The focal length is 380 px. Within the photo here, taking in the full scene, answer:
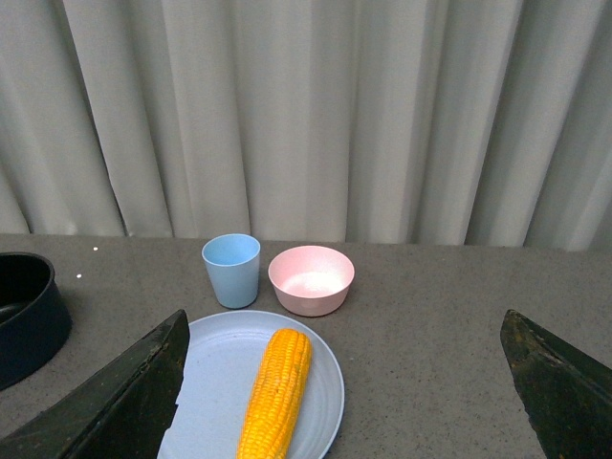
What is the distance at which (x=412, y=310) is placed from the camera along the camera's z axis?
0.533 m

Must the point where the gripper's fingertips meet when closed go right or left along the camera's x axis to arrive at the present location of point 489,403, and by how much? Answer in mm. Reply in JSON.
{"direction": "right", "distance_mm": 188}

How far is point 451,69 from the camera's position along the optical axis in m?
0.566

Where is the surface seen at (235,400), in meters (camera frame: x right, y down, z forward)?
(-0.076, 0.178, 0.405)

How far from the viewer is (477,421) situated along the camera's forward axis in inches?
15.24

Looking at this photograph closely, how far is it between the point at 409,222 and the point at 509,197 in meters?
0.170

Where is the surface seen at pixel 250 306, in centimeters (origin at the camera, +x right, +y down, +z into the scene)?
(-8.0, 10.3, 54.4)

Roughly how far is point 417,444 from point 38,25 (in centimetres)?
69.8

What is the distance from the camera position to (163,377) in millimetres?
84

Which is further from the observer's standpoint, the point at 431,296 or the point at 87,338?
the point at 431,296

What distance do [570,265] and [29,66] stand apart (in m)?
0.891

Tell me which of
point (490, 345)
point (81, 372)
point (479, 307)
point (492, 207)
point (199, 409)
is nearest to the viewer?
point (199, 409)

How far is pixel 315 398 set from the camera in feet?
1.309

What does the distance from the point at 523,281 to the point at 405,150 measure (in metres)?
0.275

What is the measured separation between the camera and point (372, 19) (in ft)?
1.740

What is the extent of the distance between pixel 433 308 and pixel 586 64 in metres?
0.414

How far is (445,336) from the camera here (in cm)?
49.1

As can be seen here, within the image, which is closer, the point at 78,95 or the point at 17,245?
the point at 78,95

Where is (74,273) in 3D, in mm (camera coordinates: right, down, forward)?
(-373, 64, 607)

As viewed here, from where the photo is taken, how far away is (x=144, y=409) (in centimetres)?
7.8

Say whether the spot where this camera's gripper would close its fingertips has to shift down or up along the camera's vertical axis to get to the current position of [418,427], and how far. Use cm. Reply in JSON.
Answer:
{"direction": "down", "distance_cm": 17.3}

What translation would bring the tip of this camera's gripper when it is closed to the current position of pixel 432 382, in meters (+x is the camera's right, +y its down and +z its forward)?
(0.135, 0.145, 0.329)

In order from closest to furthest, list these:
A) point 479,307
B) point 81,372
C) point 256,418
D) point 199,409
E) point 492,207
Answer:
point 256,418, point 199,409, point 81,372, point 479,307, point 492,207

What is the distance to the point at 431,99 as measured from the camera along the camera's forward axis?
1.942ft

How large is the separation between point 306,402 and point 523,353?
1.127 feet

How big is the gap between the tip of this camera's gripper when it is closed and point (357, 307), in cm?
45.0

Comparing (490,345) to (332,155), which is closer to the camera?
(490,345)
